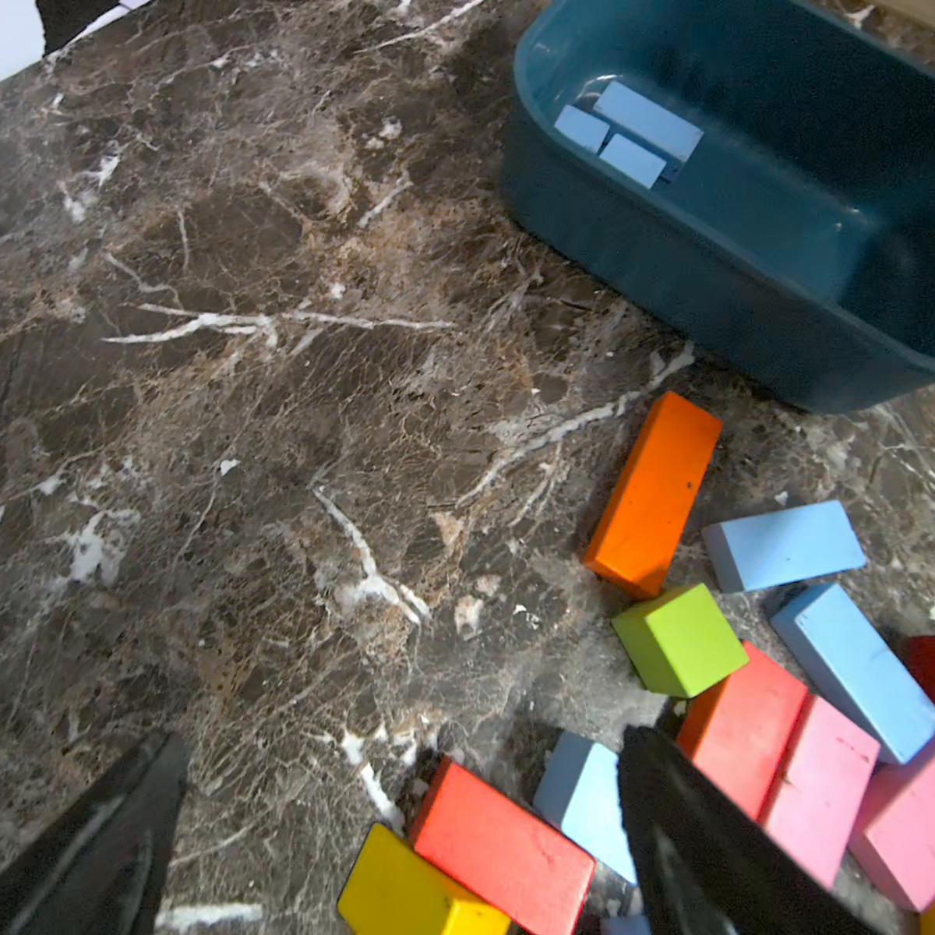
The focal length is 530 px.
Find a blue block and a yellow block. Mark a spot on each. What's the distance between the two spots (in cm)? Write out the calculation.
Blue block: at (859, 676), depth ≈ 21.2 cm
Yellow block: at (402, 897), depth ≈ 17.5 cm
Gap in the image plane ≈ 19.4 cm
Depth gap = 21.2 - 17.5 = 3.7 cm
Total distance = √(gap in the image plane² + depth gap²) = √(19.4² + 3.7²) = 19.7 cm
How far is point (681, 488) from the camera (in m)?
0.233
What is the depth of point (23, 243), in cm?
26.3
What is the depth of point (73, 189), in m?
0.276
